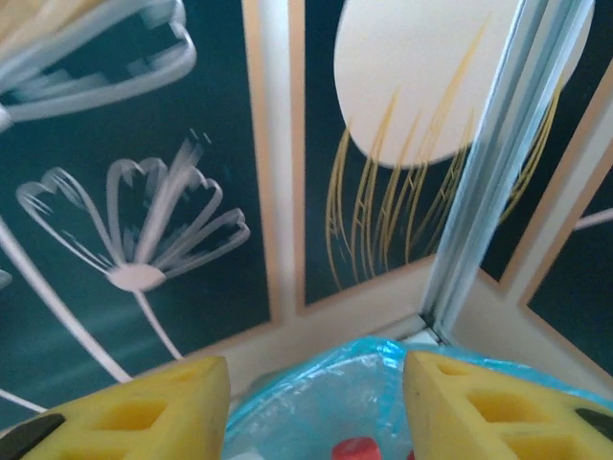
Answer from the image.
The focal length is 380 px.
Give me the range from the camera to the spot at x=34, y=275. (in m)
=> Around 0.272 m.
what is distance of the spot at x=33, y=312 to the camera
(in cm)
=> Around 29.0 cm.
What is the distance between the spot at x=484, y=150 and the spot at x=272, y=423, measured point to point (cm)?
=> Around 36.0 cm.
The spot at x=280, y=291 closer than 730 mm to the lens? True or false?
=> True.
